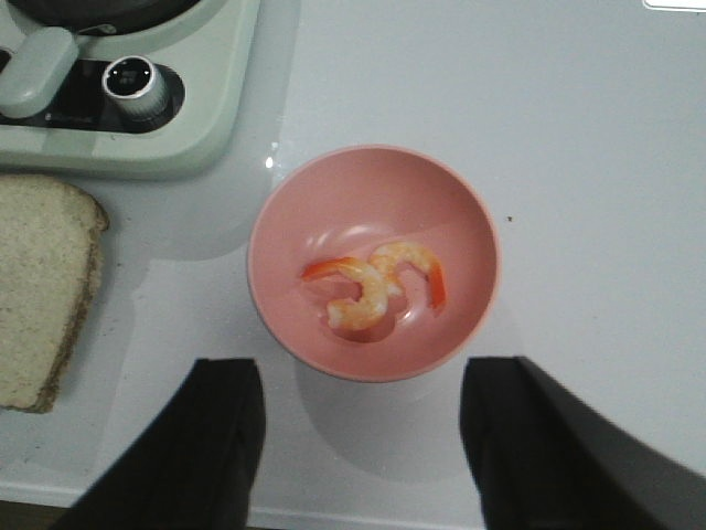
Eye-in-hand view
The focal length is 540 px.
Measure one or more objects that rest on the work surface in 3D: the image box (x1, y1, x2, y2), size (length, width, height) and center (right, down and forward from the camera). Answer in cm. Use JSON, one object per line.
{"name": "pink bowl", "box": [248, 146, 500, 382], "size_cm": [13.2, 13.2, 5.6], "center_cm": [1.2, 0.4, 32.0]}

